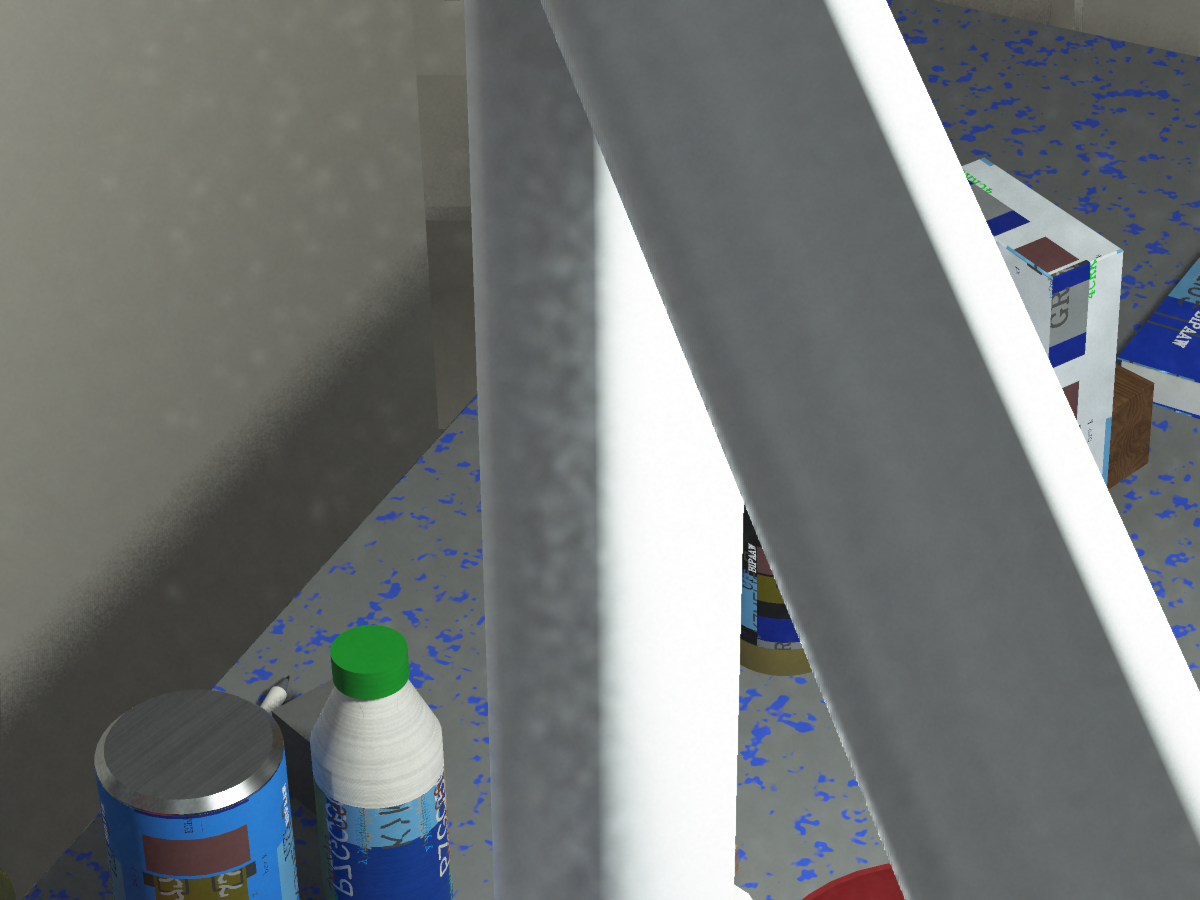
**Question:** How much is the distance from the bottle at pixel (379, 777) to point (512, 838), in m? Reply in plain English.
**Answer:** The real-world distance between the bottle at pixel (379, 777) and point (512, 838) is approximately 0.30 m.

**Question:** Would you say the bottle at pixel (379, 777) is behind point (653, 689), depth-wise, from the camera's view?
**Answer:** Yes.

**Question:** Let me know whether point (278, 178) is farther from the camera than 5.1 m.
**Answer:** No.

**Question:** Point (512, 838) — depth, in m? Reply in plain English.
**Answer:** Point (512, 838) lies at roughly 1.12 m from the camera.

